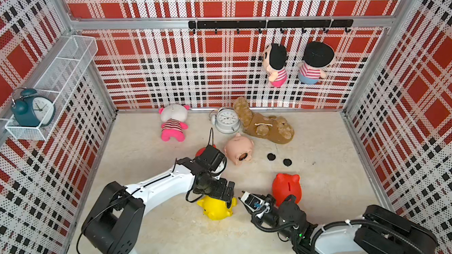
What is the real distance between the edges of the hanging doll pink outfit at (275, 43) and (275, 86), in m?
0.166
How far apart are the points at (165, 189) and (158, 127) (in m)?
0.659
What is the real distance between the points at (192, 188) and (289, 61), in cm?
73.4
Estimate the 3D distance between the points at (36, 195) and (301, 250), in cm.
79.7
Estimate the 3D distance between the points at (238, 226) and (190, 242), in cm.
17.4
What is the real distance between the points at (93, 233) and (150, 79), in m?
0.815
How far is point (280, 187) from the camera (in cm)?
87.8
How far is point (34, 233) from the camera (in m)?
0.750
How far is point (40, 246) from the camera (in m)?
0.774
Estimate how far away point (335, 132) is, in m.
1.171
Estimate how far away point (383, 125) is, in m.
1.019
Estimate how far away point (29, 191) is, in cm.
73.4
